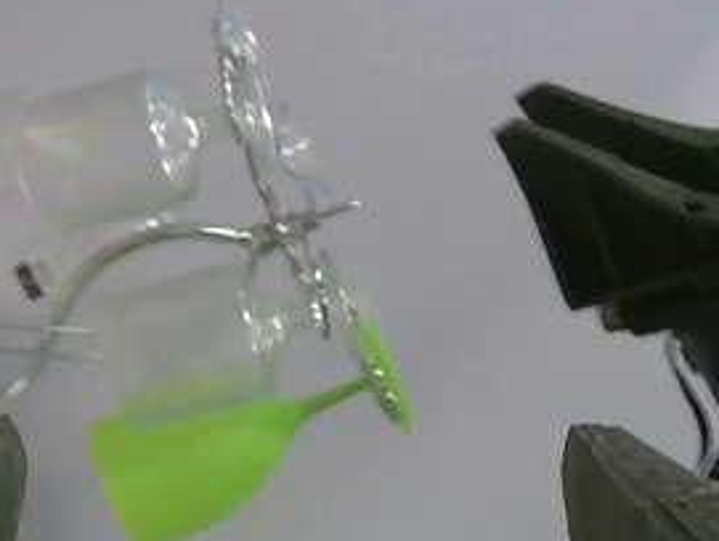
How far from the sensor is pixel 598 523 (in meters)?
0.130

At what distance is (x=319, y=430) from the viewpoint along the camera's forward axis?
88.1 centimetres

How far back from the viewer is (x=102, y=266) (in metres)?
0.586

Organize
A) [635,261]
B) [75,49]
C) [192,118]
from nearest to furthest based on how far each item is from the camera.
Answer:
1. [635,261]
2. [192,118]
3. [75,49]

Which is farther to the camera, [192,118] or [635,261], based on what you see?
[192,118]

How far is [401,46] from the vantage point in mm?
915

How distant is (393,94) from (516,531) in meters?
0.386

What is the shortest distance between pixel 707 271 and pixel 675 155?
0.060 m

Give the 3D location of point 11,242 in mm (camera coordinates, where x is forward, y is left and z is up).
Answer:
(926, 311, 24)

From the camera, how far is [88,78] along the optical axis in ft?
3.092

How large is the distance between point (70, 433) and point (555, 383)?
1.369ft

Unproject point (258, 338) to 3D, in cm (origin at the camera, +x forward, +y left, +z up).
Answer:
(49.1, 4.8, -3.2)

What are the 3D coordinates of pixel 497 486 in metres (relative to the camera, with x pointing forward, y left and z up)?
(0.857, -0.114, -0.180)

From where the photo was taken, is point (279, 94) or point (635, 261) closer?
point (635, 261)

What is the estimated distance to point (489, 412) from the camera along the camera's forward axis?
86.6cm

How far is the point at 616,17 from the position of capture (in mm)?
892

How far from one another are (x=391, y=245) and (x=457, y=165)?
0.290 ft

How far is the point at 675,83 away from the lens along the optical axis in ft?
2.883

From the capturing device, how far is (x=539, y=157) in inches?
16.33

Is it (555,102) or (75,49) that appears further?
(75,49)

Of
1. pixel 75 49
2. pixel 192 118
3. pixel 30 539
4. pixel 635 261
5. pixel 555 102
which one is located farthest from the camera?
pixel 75 49

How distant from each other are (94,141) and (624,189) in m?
0.244

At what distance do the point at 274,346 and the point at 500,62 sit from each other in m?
0.482
